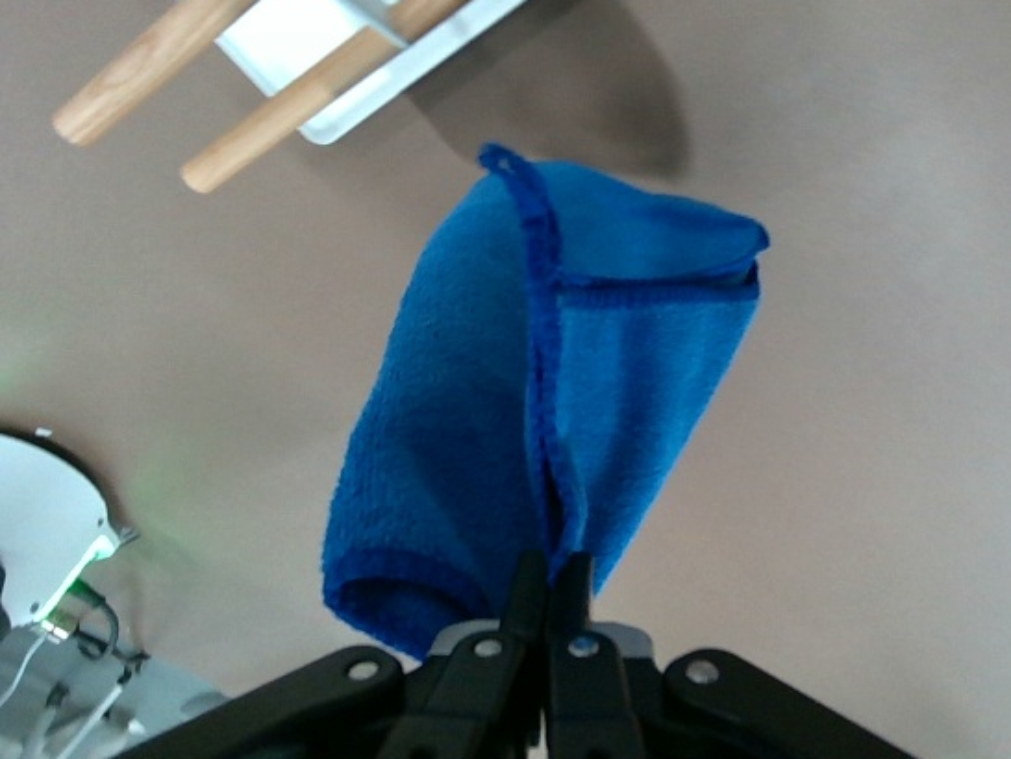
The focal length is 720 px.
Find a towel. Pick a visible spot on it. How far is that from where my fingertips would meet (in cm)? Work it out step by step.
Where the fingertips would meet: at (553, 621), depth ≈ 16.4 cm
Towel: at (578, 306), depth ≈ 21.5 cm
Forward = object depth - fingertip depth = 21.5 - 16.4 = 5.1 cm
Right of the fingertips ≈ 0.4 cm
Down from the fingertips ≈ -7.5 cm
Straight-line distance = √(forward² + right² + down²) = √(5.1² + 0.4² + (-7.5)²) = 9.1 cm
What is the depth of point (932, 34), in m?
0.358
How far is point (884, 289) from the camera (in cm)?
45.7
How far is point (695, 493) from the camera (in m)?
0.589
